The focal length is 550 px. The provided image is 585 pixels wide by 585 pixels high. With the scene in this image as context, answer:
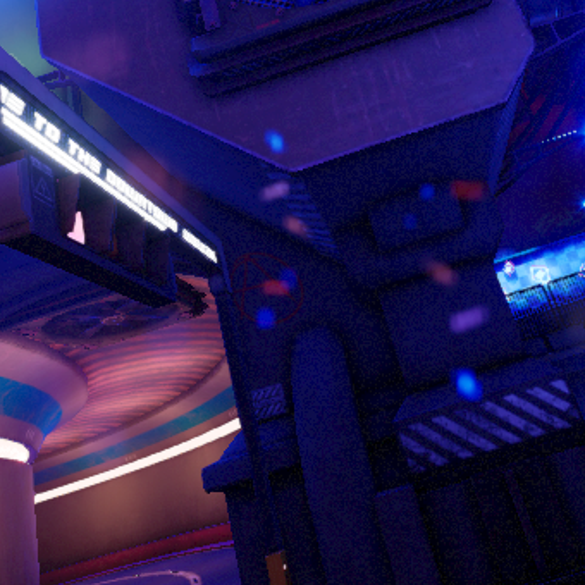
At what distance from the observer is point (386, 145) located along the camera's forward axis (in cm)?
748

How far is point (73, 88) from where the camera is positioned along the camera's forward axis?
1462 centimetres

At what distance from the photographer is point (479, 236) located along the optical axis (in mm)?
9474

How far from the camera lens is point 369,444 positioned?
426 inches

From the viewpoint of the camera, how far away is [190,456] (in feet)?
166

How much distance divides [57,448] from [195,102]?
180ft

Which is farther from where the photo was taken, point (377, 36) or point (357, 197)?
point (357, 197)

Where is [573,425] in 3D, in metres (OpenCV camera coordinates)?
(4.46, 2.09, 8.41)

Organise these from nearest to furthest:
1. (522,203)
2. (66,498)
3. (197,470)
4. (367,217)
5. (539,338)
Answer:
1. (367,217)
2. (539,338)
3. (522,203)
4. (197,470)
5. (66,498)

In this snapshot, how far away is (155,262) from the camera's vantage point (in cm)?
656

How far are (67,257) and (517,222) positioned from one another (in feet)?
85.5

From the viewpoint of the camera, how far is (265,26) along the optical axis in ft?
23.5

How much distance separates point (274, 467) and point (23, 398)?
67.0 feet

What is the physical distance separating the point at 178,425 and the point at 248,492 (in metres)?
40.7

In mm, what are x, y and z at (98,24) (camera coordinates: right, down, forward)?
(-3127, -4416, 9137)

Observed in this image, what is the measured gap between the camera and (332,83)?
7.81 metres

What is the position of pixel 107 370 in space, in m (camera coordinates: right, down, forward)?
(-10.56, 4.42, 34.32)

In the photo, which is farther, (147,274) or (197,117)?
(197,117)

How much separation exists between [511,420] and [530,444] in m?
0.45

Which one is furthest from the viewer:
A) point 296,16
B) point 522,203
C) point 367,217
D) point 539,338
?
point 522,203

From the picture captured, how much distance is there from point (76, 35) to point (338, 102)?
4665mm

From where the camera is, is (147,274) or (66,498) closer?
(147,274)

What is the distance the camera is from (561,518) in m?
7.70
